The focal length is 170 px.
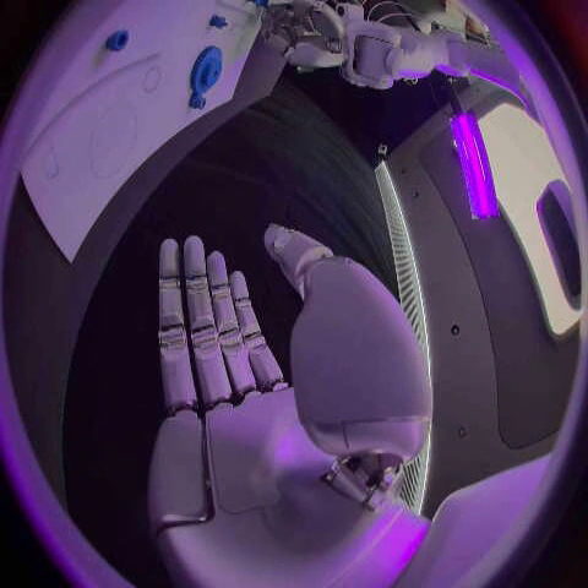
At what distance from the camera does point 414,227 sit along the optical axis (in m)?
1.851

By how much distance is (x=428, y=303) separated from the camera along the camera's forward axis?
4.896 feet

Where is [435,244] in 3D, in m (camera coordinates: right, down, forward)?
(1.802, -0.488, 1.534)

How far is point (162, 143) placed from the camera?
15.0 centimetres

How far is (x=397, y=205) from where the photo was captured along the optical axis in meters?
2.191

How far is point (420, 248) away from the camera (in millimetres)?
1715

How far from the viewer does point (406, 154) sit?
84.80 inches

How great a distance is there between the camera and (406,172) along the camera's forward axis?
212.3 centimetres

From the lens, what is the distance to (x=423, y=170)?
5.954ft

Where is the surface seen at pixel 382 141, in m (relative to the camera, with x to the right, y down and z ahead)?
(1.850, -2.425, 2.439)

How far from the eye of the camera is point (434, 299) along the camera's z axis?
1.431 meters
